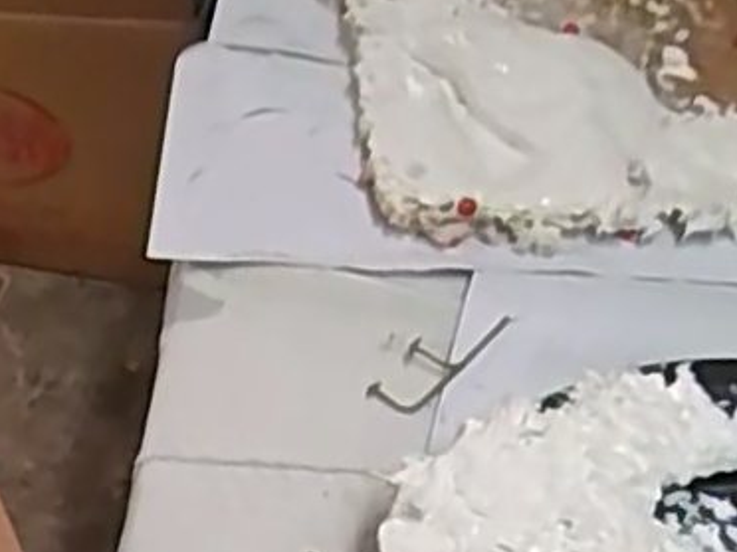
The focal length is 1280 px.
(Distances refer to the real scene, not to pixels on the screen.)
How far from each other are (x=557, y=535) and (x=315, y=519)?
0.299 feet

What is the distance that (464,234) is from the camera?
542mm

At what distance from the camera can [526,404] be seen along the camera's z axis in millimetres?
447

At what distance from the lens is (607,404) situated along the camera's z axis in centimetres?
44.9

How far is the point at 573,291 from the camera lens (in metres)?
0.530

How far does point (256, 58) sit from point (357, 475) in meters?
0.229

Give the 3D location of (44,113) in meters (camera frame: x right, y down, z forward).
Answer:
(-0.311, -0.156, 1.207)

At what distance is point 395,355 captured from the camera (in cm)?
50.5

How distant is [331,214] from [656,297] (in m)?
0.138

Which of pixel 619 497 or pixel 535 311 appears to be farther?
pixel 535 311

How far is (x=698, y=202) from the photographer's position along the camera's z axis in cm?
55.6

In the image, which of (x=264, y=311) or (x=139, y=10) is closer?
(x=264, y=311)

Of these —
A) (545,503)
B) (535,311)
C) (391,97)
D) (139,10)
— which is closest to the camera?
(545,503)

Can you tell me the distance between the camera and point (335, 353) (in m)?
0.508

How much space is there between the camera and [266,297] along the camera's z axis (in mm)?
524

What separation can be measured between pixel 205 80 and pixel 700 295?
242mm

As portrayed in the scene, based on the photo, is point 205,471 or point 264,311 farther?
point 264,311

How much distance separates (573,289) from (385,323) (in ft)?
0.261

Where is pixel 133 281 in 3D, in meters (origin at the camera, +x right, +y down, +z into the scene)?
(-0.253, 0.006, 1.361)

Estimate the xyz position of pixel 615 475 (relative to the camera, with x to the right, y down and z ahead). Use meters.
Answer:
(0.082, 0.067, 0.434)

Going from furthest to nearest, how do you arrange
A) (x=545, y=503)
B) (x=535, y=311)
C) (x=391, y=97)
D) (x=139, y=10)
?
(x=139, y=10)
(x=391, y=97)
(x=535, y=311)
(x=545, y=503)

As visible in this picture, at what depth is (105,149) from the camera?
3.973 feet

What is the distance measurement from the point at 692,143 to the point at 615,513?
21.6 cm
